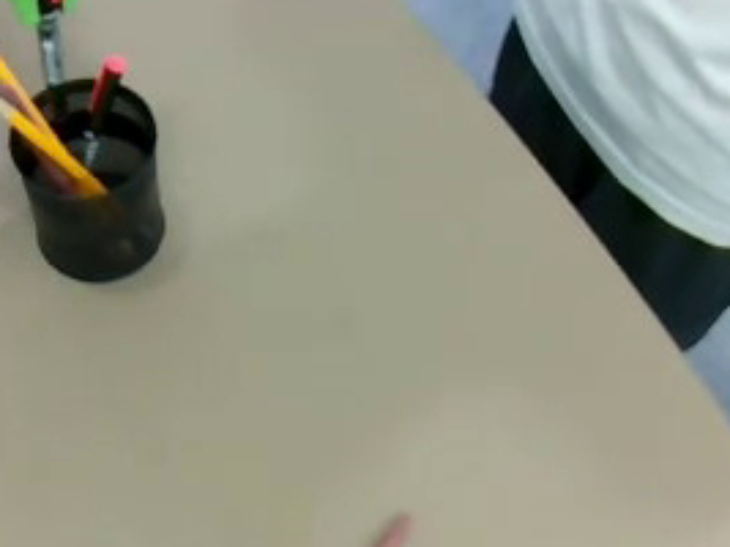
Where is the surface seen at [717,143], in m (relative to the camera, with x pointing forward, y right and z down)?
(0.730, 0.273, -0.101)

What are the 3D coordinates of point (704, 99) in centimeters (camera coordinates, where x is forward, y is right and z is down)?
(71.4, 25.7, -13.1)

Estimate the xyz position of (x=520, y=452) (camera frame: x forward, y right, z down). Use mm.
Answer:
(579, 94, 105)

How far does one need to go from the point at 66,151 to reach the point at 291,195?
15.1cm

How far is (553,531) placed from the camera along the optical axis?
557 mm

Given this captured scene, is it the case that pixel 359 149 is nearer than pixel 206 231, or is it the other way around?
pixel 206 231

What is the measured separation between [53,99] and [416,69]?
27.4cm

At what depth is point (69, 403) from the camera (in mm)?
554

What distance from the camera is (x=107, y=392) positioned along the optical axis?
56.1 centimetres

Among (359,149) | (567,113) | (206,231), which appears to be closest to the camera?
(206,231)

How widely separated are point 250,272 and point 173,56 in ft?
0.60

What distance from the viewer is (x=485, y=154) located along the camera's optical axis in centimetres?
67.8

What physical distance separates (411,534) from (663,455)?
0.17 meters

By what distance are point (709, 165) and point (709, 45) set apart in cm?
11.2

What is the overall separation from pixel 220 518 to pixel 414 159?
0.901 ft

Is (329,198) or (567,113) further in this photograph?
(567,113)

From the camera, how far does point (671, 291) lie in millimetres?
885

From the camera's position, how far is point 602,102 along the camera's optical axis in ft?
2.59

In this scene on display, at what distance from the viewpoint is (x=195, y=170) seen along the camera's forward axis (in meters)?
0.64

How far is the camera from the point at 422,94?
69.5 centimetres

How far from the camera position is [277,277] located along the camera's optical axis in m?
0.61

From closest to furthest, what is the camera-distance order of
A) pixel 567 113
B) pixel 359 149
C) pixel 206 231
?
1. pixel 206 231
2. pixel 359 149
3. pixel 567 113
